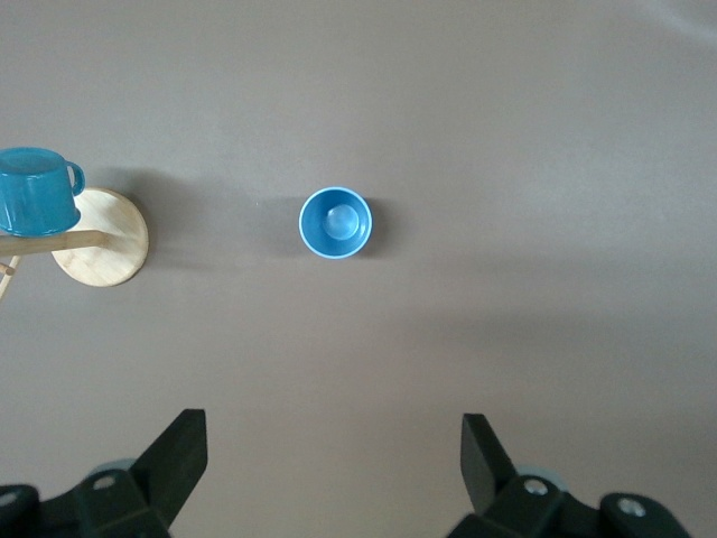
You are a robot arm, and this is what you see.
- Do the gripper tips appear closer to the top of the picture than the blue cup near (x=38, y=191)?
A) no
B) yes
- A
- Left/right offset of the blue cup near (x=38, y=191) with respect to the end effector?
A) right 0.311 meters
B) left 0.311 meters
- B
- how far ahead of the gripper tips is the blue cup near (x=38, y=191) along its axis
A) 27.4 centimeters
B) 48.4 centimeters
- A
